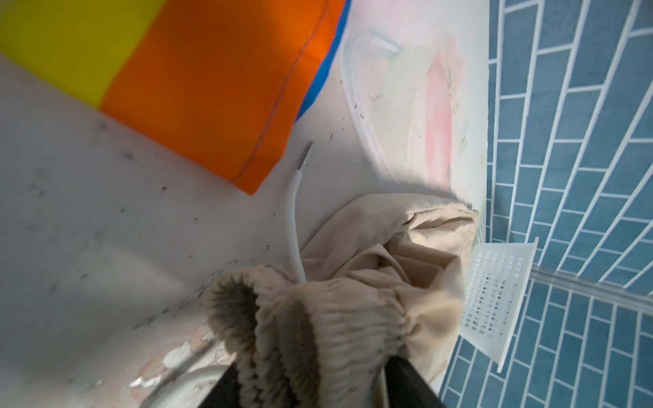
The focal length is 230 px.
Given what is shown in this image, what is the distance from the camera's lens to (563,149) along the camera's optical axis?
41.3 cm

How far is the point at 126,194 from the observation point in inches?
2.99

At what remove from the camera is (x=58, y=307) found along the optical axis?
0.230 feet

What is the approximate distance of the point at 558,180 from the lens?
0.465m

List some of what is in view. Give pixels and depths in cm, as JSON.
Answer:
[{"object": "white drawstring", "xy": [291, 213], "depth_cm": 12.6}]

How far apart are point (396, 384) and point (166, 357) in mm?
92

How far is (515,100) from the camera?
1.266ft

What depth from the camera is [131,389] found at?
8.9 cm

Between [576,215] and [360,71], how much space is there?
66.2 cm

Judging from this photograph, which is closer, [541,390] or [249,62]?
[249,62]

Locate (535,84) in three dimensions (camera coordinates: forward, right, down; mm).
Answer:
(355, 336, -196)

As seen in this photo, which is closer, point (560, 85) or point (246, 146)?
point (246, 146)

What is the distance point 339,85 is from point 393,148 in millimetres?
80

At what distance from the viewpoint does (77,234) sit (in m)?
0.070

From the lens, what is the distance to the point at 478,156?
0.420 meters

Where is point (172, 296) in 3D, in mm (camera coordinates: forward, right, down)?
(93, -59, 29)

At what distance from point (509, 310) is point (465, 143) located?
0.321 meters

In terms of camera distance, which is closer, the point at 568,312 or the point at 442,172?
the point at 442,172
